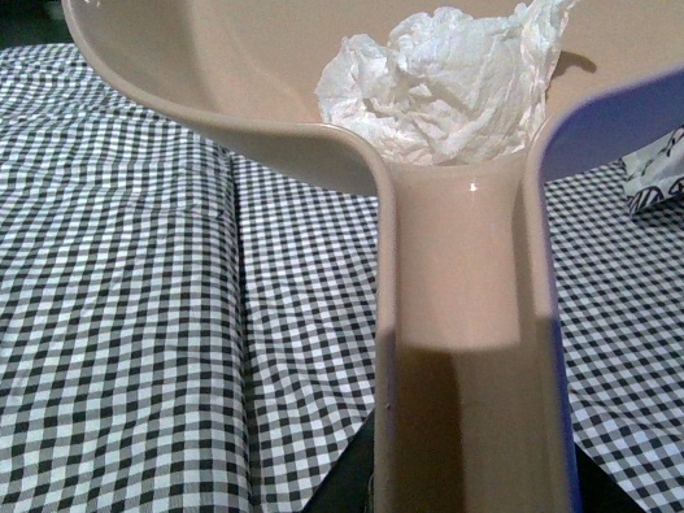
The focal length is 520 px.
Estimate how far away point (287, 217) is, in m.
0.83
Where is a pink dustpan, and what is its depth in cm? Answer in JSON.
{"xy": [470, 372], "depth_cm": 9.4}
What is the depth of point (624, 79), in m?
0.09
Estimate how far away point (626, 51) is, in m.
0.16
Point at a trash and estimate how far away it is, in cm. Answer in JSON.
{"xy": [439, 91], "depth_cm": 14.1}
